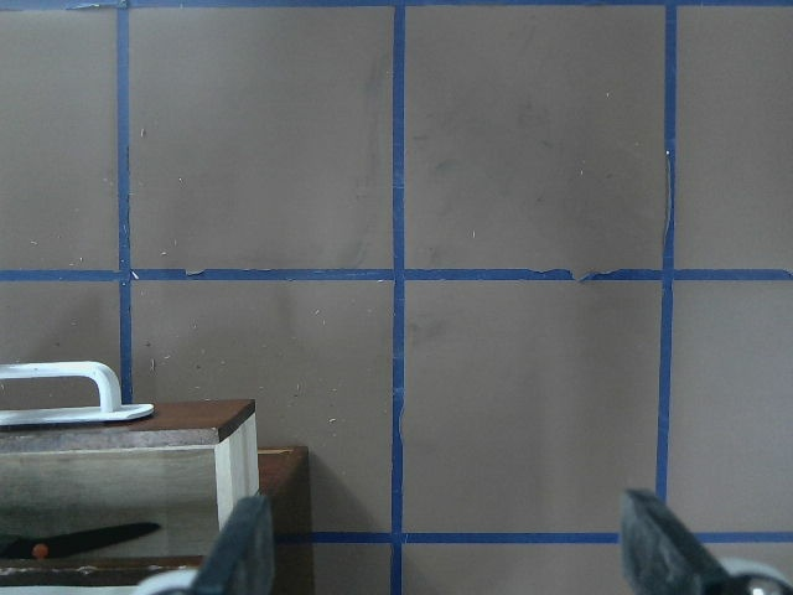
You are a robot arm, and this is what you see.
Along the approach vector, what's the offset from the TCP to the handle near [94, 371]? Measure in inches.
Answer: 9.1 in
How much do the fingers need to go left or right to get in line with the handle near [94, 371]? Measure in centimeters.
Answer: left: 22.3 cm
